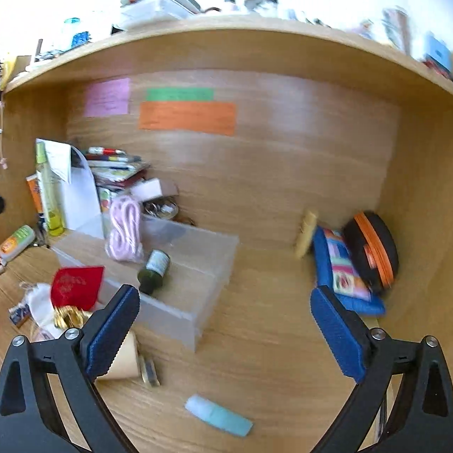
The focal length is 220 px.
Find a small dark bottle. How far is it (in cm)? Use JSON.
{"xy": [152, 275], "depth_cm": 29.3}
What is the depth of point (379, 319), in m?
0.278
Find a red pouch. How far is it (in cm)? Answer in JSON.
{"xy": [75, 286], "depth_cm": 19.8}
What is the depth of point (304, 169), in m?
0.385
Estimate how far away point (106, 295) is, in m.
0.259
